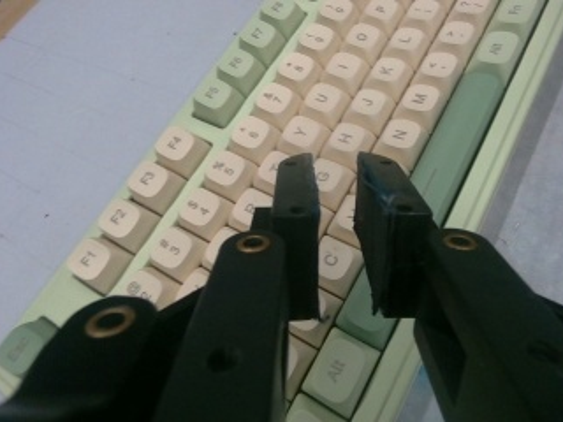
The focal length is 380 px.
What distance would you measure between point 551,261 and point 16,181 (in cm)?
28.6

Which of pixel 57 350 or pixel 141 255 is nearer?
pixel 57 350

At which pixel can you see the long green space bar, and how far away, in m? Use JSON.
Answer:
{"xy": [456, 109], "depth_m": 0.145}

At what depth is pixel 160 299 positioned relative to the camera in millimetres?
142

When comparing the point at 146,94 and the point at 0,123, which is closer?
the point at 146,94

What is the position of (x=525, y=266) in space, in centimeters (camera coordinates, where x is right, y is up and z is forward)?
(9.4, -2.1, 13.9)

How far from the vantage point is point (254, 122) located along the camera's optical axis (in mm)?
162

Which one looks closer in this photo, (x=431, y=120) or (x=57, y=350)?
(x=57, y=350)

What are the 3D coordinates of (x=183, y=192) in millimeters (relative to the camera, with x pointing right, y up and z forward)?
(-40, 8, 165)

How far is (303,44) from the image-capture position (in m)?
0.174

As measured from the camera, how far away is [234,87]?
0.177 metres

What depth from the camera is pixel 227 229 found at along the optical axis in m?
0.149

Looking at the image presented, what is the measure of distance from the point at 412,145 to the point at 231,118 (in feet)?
0.266

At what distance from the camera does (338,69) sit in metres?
0.166

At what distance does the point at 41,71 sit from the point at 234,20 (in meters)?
0.148

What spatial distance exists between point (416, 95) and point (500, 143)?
0.125ft

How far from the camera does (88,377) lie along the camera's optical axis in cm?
5.2

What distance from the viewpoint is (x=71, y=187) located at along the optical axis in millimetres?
229
